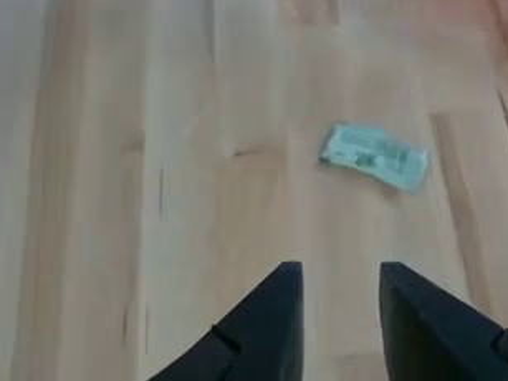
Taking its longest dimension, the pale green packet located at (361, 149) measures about 60 mm.
